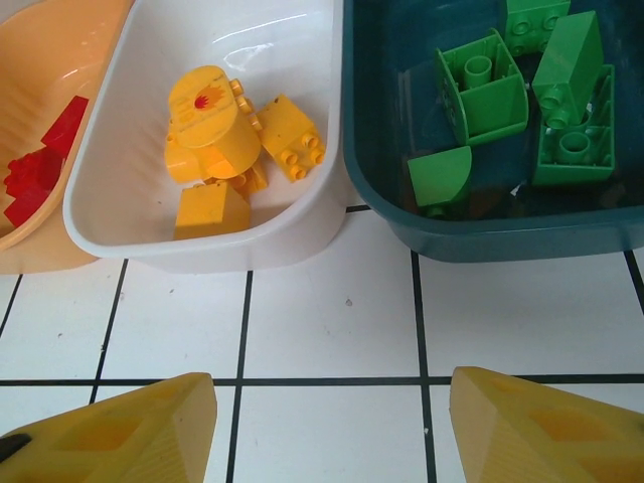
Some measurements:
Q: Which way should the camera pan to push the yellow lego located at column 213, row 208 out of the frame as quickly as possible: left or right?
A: right
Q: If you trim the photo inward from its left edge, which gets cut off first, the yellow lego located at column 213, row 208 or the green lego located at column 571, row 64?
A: the yellow lego
